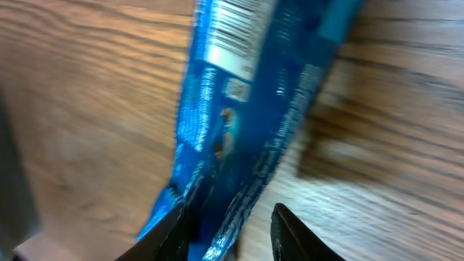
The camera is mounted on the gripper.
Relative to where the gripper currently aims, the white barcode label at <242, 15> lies 1 cm to the right and 7 cm up.
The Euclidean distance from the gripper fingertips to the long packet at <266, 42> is 7 cm.
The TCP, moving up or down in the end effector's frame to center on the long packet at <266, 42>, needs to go 6 cm up.
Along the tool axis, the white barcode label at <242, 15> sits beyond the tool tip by 3 cm.
